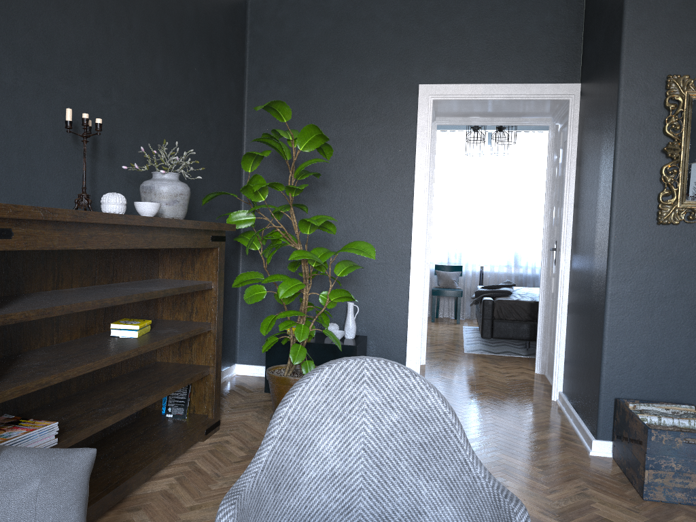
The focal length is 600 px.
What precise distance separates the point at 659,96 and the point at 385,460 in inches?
104

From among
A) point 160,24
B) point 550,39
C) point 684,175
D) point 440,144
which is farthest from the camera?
point 440,144

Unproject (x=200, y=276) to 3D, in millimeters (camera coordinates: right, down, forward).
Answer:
(-828, 36, 3377)

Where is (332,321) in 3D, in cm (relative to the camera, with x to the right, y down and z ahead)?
(-12, 39, 468)

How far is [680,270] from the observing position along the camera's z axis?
10.4ft

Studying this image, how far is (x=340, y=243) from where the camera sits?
4647 millimetres

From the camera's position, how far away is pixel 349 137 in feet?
15.1

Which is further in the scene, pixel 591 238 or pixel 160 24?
pixel 591 238

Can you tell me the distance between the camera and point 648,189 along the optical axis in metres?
3.18

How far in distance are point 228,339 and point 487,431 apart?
210cm

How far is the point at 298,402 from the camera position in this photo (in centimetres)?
142

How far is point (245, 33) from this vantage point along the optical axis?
4.67 metres

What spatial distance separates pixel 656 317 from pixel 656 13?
1.59 metres

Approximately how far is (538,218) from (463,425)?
566 cm

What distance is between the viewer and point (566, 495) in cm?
271

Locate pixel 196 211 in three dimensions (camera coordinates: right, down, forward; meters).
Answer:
(-1.00, -0.39, 3.97)

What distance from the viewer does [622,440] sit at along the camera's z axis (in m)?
3.05

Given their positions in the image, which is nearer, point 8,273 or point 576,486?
point 8,273

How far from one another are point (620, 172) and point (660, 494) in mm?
1601

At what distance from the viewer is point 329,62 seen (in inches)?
181

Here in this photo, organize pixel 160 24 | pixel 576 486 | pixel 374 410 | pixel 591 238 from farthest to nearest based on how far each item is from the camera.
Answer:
pixel 591 238
pixel 160 24
pixel 576 486
pixel 374 410

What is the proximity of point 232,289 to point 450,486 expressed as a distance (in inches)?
137
